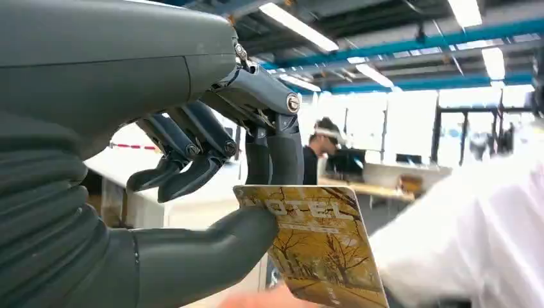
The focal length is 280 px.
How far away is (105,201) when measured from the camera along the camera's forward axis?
93.4 cm

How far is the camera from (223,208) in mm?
453
